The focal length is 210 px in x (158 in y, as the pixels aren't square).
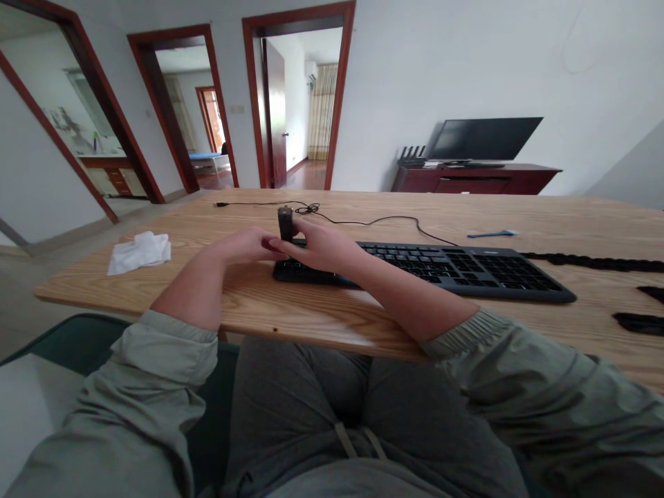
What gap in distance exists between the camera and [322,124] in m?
5.39

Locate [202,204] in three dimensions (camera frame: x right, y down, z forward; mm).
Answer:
(-438, -202, 645)

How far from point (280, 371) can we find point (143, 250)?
17.00 inches

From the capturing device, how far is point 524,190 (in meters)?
2.33

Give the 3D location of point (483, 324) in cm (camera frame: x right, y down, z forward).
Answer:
(13.3, 9.1, 23.8)

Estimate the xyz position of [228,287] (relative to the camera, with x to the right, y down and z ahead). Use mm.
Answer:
(-165, 81, 314)

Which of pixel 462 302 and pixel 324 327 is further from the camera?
pixel 324 327

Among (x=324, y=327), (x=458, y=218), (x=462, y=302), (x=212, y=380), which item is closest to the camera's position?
(x=462, y=302)

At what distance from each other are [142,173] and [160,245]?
2.69m

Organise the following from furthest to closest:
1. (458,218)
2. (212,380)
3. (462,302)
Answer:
(458,218), (212,380), (462,302)

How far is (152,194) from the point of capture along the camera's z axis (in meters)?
2.25

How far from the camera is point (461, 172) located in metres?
2.29

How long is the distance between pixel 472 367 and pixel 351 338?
11.0 cm

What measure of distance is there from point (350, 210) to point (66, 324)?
1.02m

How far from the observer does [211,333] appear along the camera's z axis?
0.745 feet

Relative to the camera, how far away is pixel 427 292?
253mm

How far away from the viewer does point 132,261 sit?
1.095 feet

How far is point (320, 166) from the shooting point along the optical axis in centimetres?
561.1

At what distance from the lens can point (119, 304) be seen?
0.26 m

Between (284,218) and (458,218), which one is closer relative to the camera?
(284,218)

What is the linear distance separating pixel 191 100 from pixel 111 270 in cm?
635.7

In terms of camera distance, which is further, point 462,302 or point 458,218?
point 458,218

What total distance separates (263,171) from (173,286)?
2.72 meters
